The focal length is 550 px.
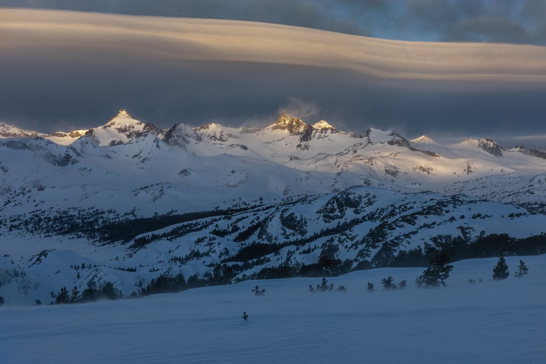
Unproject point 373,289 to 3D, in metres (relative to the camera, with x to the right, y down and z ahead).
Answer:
(9.64, 10.33, 53.22)

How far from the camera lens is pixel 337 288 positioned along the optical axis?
57844 millimetres

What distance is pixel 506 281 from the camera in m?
47.7

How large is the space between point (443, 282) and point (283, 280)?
107 feet

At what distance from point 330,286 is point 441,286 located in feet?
38.7

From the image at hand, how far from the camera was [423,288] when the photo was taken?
167ft

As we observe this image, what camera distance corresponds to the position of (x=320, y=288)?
58375 millimetres

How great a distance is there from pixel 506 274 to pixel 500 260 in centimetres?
179

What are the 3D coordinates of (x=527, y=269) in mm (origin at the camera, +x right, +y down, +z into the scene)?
(23944, 8291, 52281)

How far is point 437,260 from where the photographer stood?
171 feet

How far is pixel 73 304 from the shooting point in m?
60.9

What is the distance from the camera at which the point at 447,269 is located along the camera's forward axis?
5197cm

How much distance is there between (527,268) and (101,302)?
4498 cm

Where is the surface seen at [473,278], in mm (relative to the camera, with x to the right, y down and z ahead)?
(20109, 9693, 55719)

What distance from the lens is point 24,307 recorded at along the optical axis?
59.0m

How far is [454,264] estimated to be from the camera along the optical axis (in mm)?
68250

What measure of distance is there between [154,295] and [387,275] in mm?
31250
